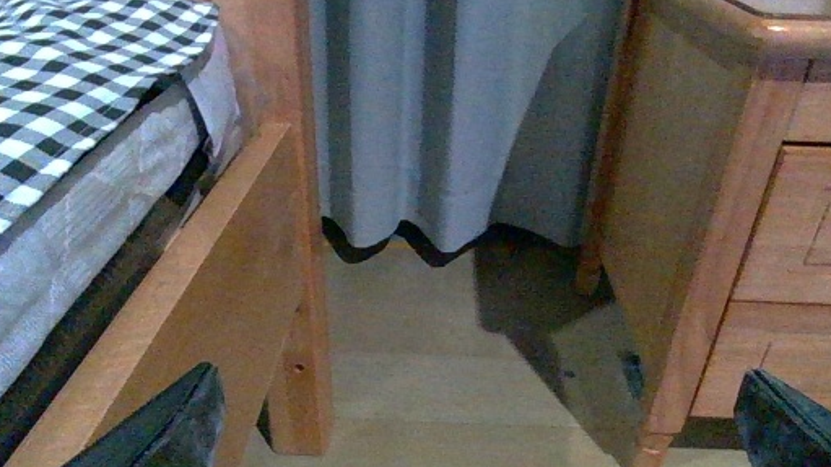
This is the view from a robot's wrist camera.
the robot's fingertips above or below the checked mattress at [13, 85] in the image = below
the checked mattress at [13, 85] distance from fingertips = 28 cm
